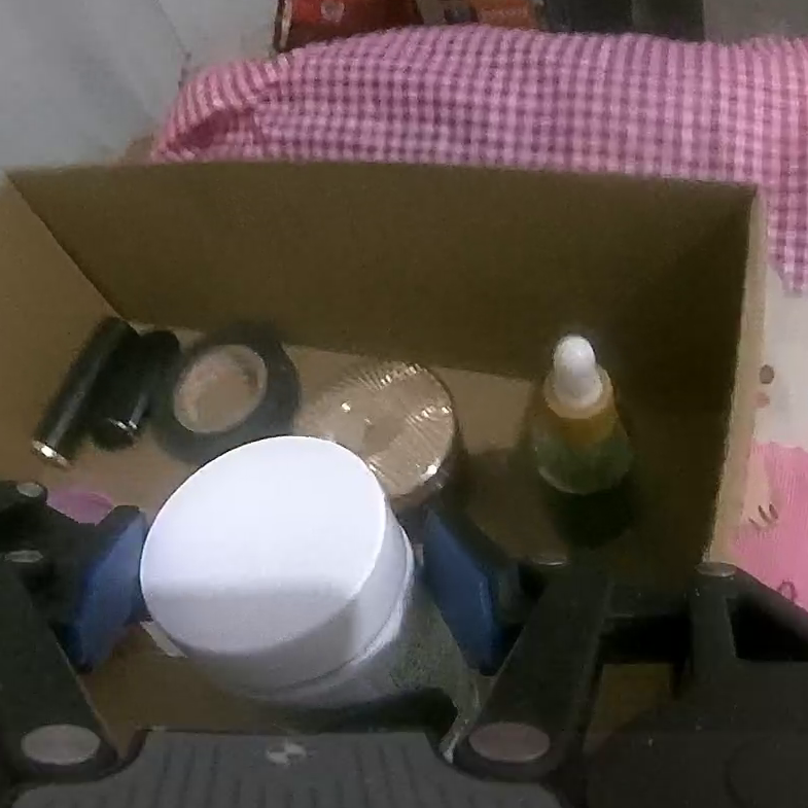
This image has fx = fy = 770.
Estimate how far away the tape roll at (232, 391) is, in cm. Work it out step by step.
Physical span ≈ 6.4 cm
Edge pixels: (155, 417), (293, 367)
Apparent span = √((293 - 155)² + (417 - 367)²) = 147 px
Depth = focal length · physical span / apparent span = 770 · 6.4 / 147 = 33.5 cm
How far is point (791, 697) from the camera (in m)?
0.06
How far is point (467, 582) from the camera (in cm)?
10.2
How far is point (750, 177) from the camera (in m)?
0.29
